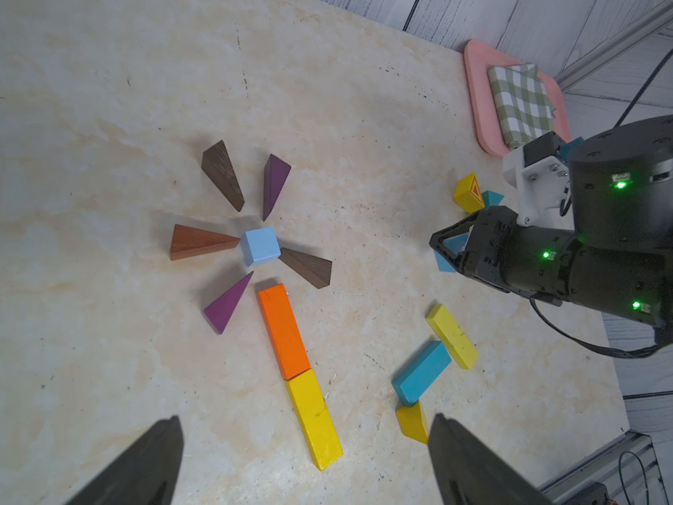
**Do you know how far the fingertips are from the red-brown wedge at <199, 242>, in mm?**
From the fingertips, the distance to the red-brown wedge at <199, 242> comes to 200 mm.

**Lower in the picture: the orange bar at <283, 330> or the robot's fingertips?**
In the picture, the robot's fingertips appear lower than the orange bar at <283, 330>.

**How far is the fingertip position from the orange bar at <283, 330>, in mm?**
The distance from the fingertips to the orange bar at <283, 330> is 194 mm.

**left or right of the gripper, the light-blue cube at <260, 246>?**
To grasp the light-blue cube at <260, 246>, the jaws have to slide left.

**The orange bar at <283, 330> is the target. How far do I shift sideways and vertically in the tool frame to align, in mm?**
The sideways and vertical offset from the gripper's axis to the orange bar at <283, 330> is 15 mm left and 96 mm down.

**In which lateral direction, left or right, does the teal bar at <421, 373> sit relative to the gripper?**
Relative to the gripper, the teal bar at <421, 373> is on the right.

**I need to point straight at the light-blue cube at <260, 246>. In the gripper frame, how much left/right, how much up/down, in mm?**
To center the light-blue cube at <260, 246> on the tool axis, the gripper moves 37 mm left and 21 mm down.

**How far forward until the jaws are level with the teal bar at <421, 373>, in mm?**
Ignoring sideways offset, the teal bar at <421, 373> is ahead of the fingertips along the gripper's axis by 192 mm.

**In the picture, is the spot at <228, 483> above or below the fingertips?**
The spot at <228, 483> appears below the fingertips in the picture.

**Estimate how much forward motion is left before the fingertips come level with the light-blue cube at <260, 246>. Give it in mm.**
In the gripper's forward direction, the gap from the tips to the light-blue cube at <260, 246> measures 195 mm.

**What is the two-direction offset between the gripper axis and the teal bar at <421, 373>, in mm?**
The in-plane displacement from the gripper axis to the teal bar at <421, 373> amounts to 150 mm right and 176 mm down.

